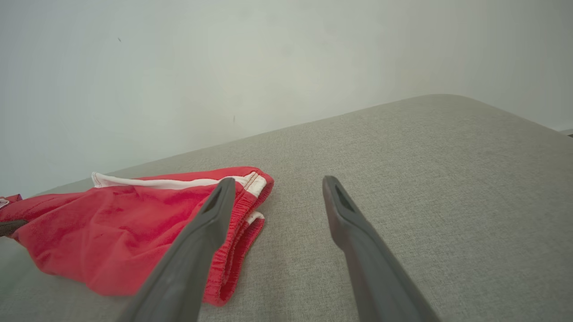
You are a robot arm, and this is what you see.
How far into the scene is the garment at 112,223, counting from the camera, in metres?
Roughly 0.232 metres
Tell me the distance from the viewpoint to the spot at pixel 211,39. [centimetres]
Roughly 49.1 centimetres
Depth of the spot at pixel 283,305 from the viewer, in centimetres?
Roughly 15.8 centimetres
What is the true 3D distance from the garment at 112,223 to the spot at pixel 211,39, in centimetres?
Roughly 44.9 centimetres
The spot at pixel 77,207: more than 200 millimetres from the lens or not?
Yes
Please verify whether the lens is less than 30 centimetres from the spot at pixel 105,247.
Yes
